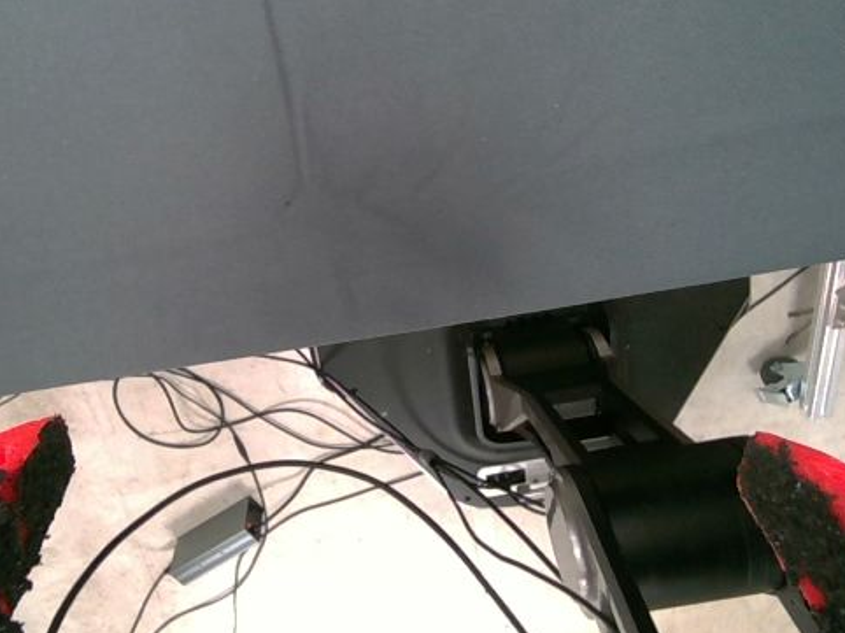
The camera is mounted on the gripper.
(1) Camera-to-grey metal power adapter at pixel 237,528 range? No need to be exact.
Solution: 163cm
